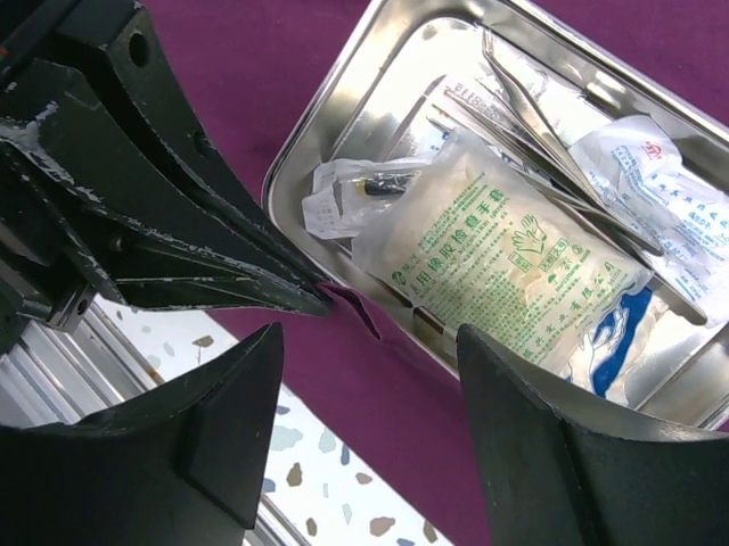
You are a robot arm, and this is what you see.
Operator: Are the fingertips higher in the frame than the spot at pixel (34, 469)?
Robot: Yes.
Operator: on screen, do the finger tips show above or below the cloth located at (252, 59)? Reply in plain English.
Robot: The finger tips appear below the cloth located at (252, 59) in the photo.
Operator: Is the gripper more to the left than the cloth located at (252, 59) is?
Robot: No.
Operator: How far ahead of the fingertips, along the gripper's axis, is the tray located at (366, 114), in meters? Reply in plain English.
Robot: Only counting the approach direction, the tray located at (366, 114) is forward of the fingertip plane by 0.160 m.
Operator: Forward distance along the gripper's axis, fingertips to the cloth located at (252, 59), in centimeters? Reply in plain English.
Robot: Ignoring sideways offset, the cloth located at (252, 59) is ahead of the fingertips along the gripper's pointing direction by 20.3 cm.
